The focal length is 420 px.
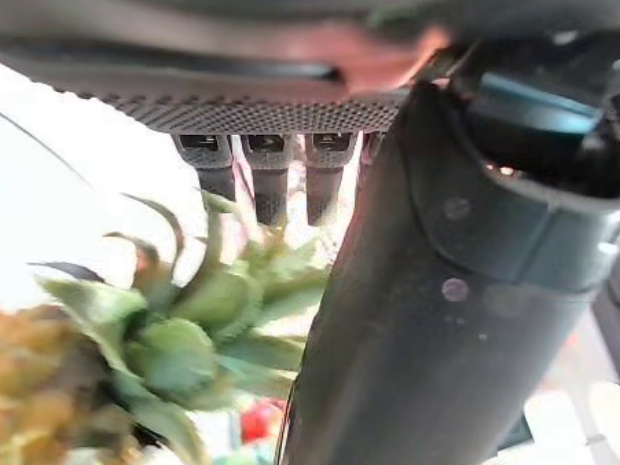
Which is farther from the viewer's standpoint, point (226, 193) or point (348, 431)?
point (226, 193)

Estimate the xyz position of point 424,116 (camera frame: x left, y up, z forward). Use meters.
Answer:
(-0.015, 0.015, 0.056)

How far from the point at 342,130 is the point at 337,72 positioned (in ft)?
0.121

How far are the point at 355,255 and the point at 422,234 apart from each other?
0.60 inches

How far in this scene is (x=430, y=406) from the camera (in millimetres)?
67

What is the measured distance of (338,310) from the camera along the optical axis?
0.072m

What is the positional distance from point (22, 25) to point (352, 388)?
69 mm

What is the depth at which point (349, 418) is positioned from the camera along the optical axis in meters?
0.074

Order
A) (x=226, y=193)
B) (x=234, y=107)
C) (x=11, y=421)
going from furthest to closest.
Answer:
(x=226, y=193) > (x=11, y=421) > (x=234, y=107)

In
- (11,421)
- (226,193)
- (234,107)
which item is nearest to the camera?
(234,107)

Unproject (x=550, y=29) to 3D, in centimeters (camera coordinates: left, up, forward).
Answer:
(-2.7, 2.2, 4.8)

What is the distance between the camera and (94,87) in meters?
0.059

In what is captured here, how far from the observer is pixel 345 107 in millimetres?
76

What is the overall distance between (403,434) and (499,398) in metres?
0.018

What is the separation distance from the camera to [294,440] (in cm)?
9.0

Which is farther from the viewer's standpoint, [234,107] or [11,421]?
[11,421]

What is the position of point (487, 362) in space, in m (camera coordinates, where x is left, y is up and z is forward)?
(-0.026, -0.019, 0.061)

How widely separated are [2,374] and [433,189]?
0.119 metres

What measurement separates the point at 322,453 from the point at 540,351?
47 mm

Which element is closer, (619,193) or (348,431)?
(619,193)

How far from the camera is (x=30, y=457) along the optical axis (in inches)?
3.88

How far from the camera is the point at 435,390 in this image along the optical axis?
0.065 m

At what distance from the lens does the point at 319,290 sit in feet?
0.462
